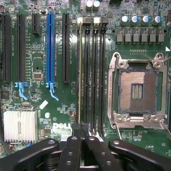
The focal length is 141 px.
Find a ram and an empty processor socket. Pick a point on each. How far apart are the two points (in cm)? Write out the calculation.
Ram: at (80, 71), depth ≈ 18.7 cm
Empty processor socket: at (137, 91), depth ≈ 18.7 cm
Difference in the image plane ≈ 8.1 cm
Depth difference = 18.7 - 18.7 = 0.0 cm
Total distance = sqrt(difference in the image plane^2 + depth difference^2) = sqrt(8.1^2 + 0.0^2) = 8.1 cm
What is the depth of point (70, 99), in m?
0.194
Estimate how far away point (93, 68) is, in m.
0.188
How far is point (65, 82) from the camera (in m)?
0.192
